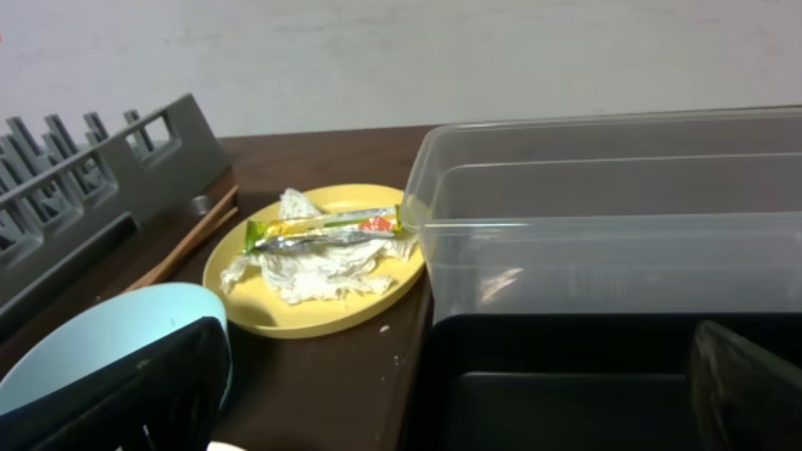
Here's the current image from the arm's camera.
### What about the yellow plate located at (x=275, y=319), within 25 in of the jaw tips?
yes

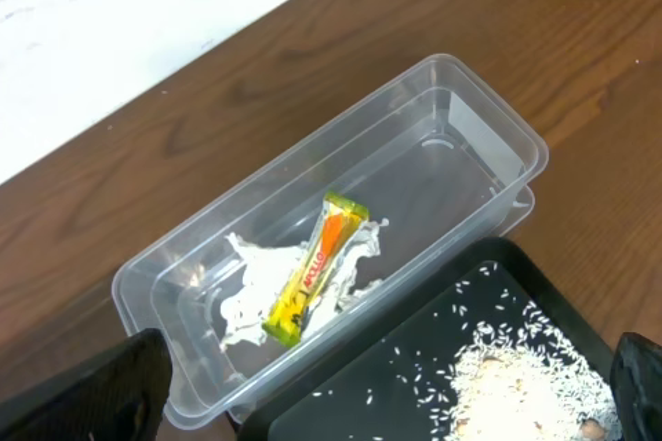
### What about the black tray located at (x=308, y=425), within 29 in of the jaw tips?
yes

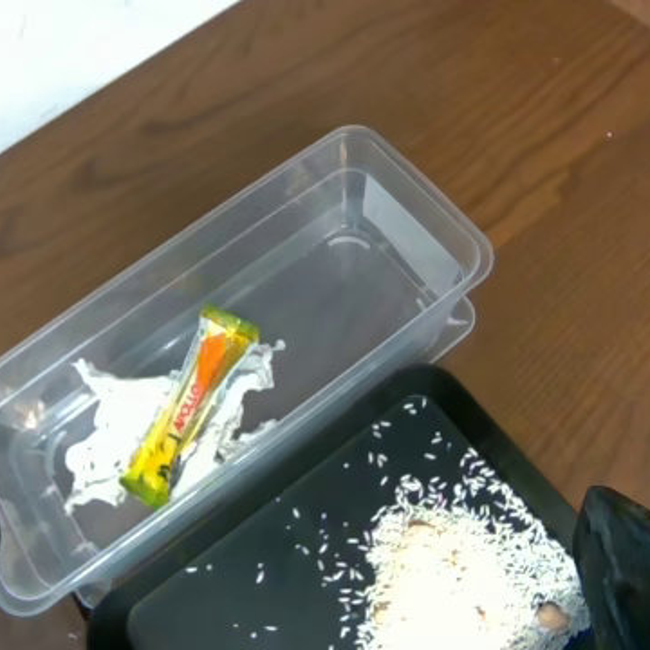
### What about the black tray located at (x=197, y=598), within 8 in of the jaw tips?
no

